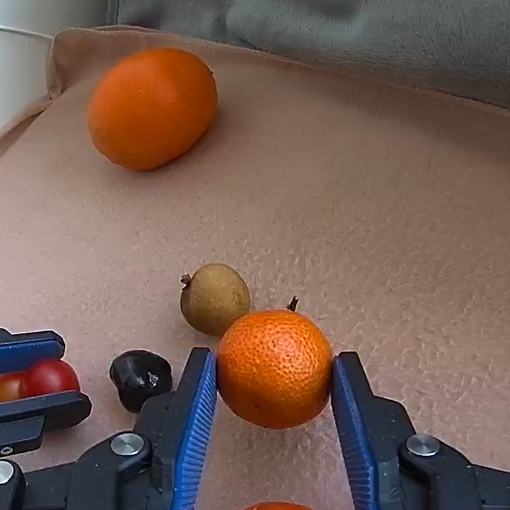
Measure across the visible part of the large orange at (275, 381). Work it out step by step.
Real size ≈ 3.5 cm
Endpoints: (272, 310), (278, 429)
Size in the image = sqrt((278 - 272)^2 + (429 - 310)^2) = 119 px
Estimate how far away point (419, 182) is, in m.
0.185
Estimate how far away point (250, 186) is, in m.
0.209
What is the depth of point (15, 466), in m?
0.066
